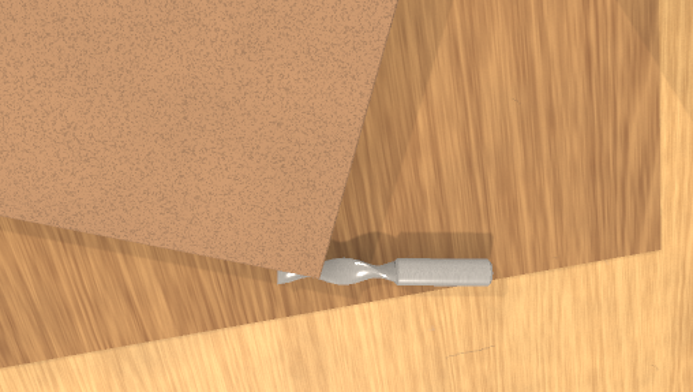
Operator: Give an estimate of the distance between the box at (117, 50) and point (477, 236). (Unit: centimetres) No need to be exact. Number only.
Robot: 19
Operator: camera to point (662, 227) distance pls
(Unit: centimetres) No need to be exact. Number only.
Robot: 39
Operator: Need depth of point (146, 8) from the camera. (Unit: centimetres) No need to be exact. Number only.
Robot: 30
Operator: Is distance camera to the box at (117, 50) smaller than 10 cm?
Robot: no
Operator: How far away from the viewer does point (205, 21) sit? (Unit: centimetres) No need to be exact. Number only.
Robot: 31
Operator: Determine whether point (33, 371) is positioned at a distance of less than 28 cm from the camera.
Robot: no
